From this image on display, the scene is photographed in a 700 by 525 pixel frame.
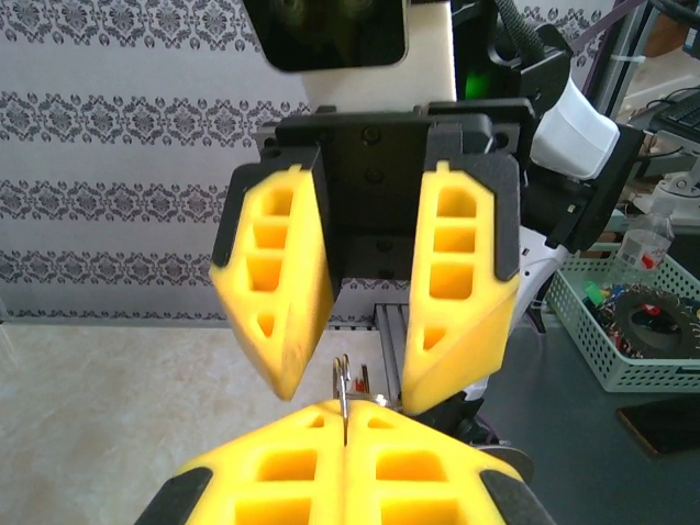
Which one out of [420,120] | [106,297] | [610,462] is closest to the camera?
[420,120]

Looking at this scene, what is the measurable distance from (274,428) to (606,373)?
2.448 feet

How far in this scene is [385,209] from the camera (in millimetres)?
161

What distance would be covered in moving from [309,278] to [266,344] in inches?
1.13

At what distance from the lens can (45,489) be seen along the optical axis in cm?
50.9

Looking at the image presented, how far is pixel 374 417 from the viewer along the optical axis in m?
0.083

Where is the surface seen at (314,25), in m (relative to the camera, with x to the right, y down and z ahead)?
(-0.010, -0.066, 0.120)

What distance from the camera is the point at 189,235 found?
74.2cm

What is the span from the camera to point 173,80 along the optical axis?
0.602 metres

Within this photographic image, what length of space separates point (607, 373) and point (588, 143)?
463 millimetres

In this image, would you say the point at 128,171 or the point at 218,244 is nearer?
the point at 218,244

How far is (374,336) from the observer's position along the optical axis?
0.767 meters

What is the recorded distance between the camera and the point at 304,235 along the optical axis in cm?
12.5

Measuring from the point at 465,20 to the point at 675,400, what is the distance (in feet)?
2.371

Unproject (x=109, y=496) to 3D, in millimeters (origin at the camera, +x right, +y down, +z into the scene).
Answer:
(-289, 282, 507)

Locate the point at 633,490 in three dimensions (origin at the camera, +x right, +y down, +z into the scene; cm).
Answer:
(36.4, 29.2, 55.3)

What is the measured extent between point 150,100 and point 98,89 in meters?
0.071

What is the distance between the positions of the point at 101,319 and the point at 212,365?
302 millimetres

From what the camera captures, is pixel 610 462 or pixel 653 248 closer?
pixel 610 462

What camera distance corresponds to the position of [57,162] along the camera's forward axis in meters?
0.659

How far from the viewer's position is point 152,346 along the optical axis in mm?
715

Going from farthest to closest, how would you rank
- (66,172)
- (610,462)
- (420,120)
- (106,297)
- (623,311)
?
(106,297) → (623,311) → (66,172) → (610,462) → (420,120)

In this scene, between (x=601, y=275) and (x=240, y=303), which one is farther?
(x=601, y=275)
